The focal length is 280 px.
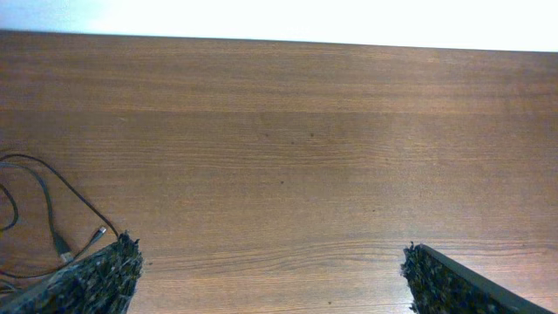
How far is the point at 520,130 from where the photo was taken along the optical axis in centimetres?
57.2

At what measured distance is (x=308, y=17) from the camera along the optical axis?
0.497m

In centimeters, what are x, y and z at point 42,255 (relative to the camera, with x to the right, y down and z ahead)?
(-36.1, 14.9, 42.6)

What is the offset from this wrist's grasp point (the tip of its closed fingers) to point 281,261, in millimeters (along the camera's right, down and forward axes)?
(3, 137, 369)

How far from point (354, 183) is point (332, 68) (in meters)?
0.228

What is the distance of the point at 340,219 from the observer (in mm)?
490

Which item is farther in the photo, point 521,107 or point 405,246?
point 521,107

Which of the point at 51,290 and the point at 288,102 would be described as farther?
the point at 288,102

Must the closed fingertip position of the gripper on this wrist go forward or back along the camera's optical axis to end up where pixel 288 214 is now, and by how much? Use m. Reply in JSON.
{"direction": "forward", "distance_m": 0.387}

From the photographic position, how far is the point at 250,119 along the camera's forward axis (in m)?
0.511

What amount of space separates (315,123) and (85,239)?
0.423m

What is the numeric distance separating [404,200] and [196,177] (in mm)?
369

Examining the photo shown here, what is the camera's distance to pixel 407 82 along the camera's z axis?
567 millimetres

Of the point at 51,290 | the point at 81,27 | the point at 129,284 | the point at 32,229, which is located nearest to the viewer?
the point at 51,290

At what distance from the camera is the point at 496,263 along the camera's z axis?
50.5 cm

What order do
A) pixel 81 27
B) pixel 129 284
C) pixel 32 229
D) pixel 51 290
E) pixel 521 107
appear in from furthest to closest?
pixel 521 107, pixel 81 27, pixel 32 229, pixel 129 284, pixel 51 290

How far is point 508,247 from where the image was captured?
0.514 meters

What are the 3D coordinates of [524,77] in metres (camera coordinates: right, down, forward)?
(0.527, -0.173, 0.604)

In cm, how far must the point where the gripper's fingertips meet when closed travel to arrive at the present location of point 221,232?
39.0

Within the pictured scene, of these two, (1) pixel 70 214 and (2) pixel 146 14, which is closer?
(1) pixel 70 214

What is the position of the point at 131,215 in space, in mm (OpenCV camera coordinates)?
(-239, 94, 452)

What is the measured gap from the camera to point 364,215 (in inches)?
19.55

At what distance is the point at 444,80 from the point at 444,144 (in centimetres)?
13.8

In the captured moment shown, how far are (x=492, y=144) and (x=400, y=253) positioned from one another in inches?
11.60

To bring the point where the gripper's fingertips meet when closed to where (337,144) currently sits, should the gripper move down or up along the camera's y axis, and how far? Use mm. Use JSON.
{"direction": "up", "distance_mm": 57}

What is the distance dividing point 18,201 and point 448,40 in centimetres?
82.8

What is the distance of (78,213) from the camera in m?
0.444
